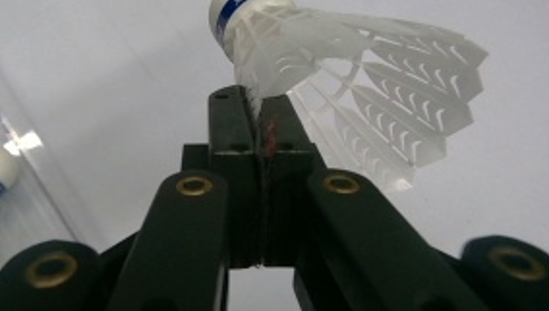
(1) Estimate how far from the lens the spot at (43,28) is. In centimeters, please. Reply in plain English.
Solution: The distance from the camera to the spot at (43,28) is 22.9 cm.
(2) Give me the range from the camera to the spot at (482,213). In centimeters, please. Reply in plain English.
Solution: The spot at (482,213) lies at roughly 26.0 cm from the camera.
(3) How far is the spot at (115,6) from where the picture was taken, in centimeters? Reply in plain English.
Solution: The z-distance from the camera to the spot at (115,6) is 24.1 cm.
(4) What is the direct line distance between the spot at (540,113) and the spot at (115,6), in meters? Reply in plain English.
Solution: The real-world distance between the spot at (540,113) and the spot at (115,6) is approximately 0.271 m.
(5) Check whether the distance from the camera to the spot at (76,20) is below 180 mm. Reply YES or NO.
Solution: NO
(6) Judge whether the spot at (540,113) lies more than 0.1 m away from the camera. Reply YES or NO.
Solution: YES
